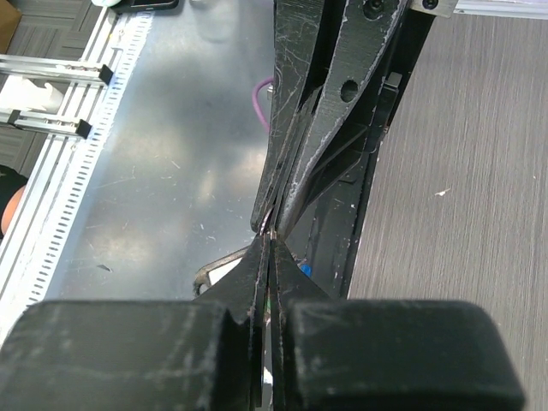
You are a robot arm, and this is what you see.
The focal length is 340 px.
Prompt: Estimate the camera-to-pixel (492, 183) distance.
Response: 476 mm

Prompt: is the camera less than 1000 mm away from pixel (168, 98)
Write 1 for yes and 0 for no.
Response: 1

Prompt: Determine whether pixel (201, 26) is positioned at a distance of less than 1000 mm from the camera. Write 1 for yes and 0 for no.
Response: 1

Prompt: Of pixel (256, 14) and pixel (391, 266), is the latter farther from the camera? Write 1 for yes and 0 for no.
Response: 0

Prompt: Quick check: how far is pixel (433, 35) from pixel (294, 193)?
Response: 543 mm

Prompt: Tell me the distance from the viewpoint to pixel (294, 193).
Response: 160 mm

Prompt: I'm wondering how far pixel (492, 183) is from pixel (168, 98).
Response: 548 mm

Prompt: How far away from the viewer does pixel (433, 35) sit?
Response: 552 mm

